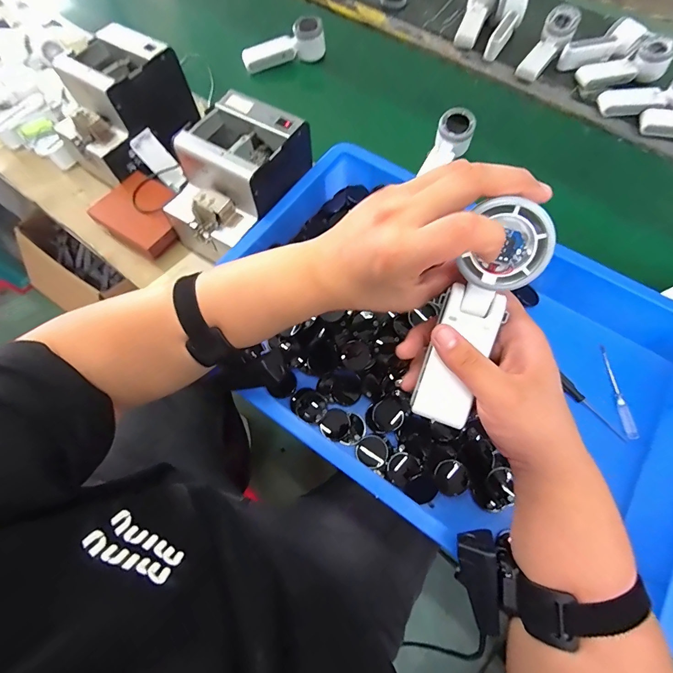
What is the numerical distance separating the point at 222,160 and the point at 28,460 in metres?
0.364

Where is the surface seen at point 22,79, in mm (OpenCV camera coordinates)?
(-581, -474, 677)

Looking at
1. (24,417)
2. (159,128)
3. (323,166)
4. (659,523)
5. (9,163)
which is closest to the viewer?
(24,417)

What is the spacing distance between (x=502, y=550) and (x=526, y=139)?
2.528ft

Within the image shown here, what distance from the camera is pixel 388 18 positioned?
0.819 metres

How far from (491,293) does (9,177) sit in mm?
799

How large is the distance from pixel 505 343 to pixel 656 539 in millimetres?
283

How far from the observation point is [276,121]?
47.6 centimetres

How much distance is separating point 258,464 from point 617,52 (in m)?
1.343

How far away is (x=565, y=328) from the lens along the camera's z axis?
497 millimetres

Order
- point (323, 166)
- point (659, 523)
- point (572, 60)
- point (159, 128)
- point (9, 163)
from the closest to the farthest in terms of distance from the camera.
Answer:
point (659, 523) → point (323, 166) → point (159, 128) → point (9, 163) → point (572, 60)

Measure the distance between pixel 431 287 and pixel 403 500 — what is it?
0.205m

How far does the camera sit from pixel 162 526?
302 mm

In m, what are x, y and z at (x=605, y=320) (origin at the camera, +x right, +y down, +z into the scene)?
(0.358, -0.021, 0.487)

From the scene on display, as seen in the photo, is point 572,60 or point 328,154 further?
point 572,60

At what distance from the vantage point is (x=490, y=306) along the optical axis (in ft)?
0.872

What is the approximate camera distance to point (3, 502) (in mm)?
219

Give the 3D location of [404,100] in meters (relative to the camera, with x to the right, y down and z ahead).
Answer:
(0.147, -0.514, 0.800)

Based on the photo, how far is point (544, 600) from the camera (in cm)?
25.6

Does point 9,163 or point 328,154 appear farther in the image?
point 9,163

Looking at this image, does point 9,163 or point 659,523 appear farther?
point 9,163

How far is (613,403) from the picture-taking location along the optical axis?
45.3 cm

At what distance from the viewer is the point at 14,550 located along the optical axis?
0.208 meters
